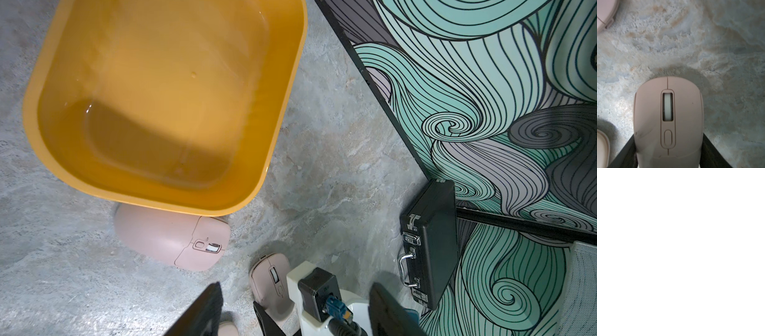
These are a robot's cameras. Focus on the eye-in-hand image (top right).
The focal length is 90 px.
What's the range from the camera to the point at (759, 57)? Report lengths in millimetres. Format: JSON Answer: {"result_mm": 108}
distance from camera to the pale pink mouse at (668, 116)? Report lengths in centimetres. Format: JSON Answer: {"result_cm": 7.5}
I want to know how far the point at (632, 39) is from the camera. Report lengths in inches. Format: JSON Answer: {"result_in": 3.3}
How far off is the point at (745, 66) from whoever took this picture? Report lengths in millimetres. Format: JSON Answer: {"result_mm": 107}
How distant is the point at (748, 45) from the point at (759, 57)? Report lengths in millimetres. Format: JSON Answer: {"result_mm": 17}
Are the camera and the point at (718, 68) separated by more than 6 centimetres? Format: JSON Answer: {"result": true}
